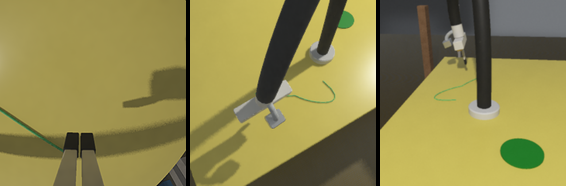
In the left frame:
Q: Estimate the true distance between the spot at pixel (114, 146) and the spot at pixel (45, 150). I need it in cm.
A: approx. 9.6 cm
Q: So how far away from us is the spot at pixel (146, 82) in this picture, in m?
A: approx. 0.131 m
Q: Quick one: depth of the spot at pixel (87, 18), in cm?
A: approx. 10.0 cm
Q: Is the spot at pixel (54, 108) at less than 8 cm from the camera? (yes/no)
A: no
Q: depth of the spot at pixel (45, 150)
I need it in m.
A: approx. 0.152 m
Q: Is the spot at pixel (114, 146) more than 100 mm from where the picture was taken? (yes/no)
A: yes
